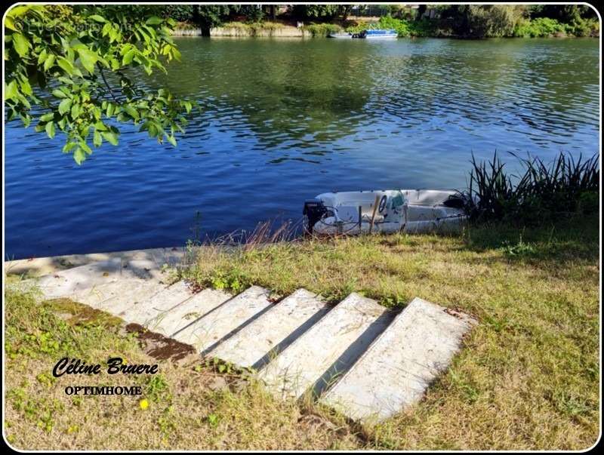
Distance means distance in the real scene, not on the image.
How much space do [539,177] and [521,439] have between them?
23.4 feet

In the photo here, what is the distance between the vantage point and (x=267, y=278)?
6.06 metres

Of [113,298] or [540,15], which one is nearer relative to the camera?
[113,298]

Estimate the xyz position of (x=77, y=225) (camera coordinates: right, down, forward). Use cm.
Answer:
(-564, -4, 1248)

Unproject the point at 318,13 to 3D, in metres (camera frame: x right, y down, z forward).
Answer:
(2.15, -28.23, 65.75)

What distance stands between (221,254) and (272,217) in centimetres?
672

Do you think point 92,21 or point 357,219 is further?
point 357,219

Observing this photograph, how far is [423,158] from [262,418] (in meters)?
15.9

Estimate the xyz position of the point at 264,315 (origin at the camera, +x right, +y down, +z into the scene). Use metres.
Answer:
(-0.38, 0.90, 5.07)

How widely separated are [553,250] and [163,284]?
5.32 metres

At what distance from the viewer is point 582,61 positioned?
41.6 meters

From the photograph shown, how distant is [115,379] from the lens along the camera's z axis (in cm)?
408

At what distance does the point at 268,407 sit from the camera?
146 inches

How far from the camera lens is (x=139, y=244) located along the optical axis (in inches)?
460

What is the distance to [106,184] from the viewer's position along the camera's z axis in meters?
15.4

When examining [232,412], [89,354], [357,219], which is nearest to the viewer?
[232,412]

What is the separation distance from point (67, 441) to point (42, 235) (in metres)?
9.70

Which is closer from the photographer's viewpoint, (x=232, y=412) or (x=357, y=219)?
(x=232, y=412)

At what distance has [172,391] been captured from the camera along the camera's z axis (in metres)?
3.94

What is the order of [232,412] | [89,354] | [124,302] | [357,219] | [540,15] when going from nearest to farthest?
[232,412]
[89,354]
[124,302]
[357,219]
[540,15]

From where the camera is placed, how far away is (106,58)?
447 cm

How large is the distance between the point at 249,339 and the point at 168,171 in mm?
13108

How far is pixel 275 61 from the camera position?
3991 centimetres
